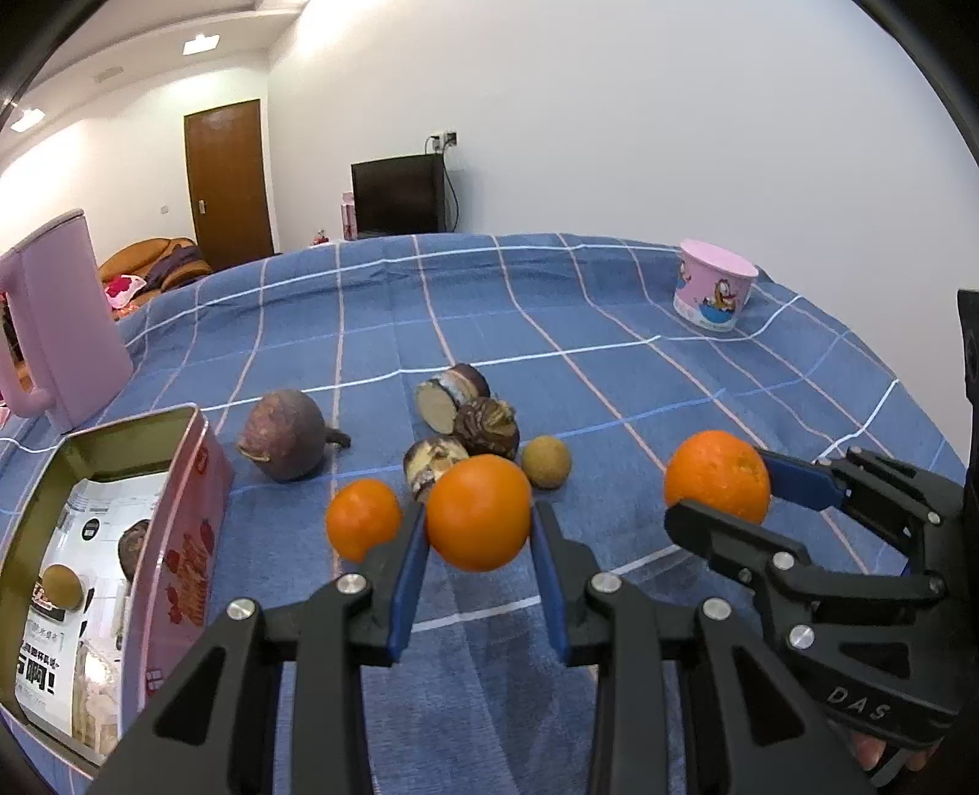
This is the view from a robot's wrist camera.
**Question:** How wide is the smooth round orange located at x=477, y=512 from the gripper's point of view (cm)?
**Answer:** 3 centimetres

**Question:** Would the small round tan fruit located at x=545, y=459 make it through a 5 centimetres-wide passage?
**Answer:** Yes

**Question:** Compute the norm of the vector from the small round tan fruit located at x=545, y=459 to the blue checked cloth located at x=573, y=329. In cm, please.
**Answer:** 19 centimetres

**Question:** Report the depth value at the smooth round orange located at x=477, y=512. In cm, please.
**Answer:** 11 centimetres

